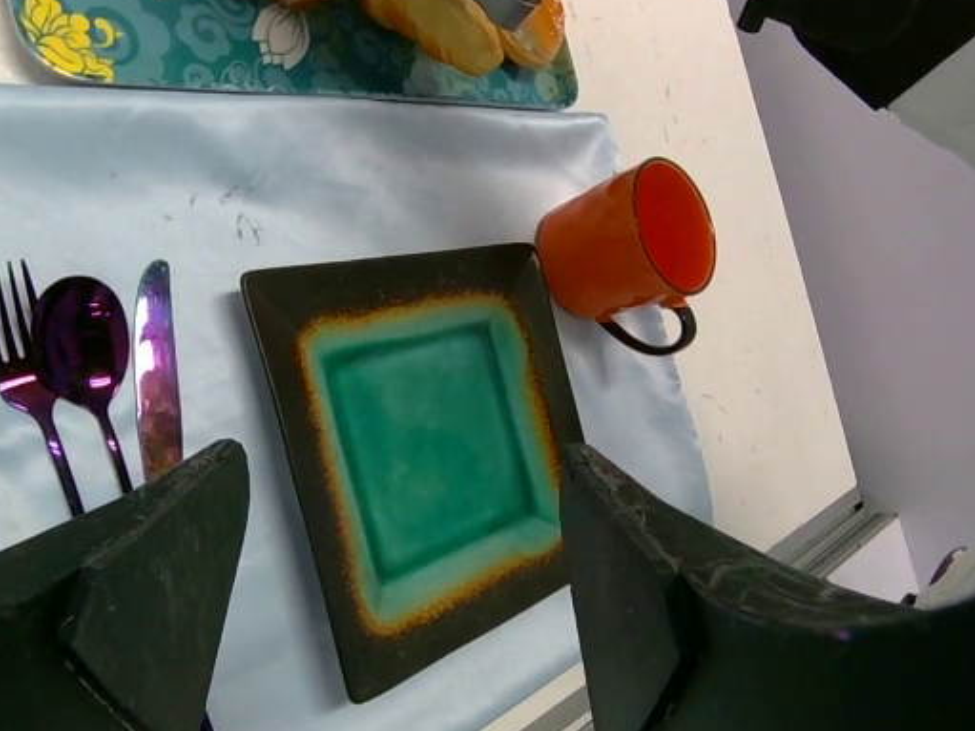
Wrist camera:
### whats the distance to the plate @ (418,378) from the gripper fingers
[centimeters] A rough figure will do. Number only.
27

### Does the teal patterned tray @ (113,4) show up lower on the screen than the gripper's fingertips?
no

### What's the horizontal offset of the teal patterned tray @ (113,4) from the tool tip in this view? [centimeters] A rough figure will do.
14 left

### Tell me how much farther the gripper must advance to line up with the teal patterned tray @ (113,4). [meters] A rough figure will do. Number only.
0.27

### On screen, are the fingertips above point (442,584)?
yes

